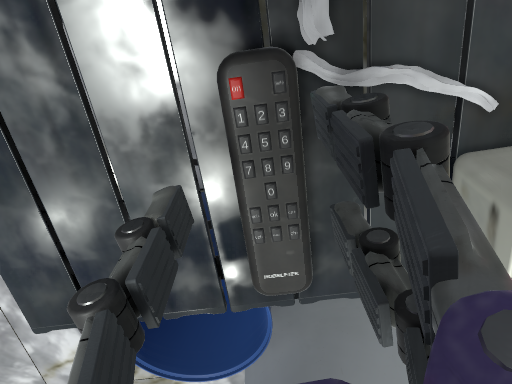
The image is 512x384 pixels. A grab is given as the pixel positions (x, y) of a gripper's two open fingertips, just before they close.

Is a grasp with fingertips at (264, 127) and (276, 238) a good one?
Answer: No

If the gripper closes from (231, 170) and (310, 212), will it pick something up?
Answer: No

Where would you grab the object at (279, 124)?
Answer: [[220, 191], [322, 178]]

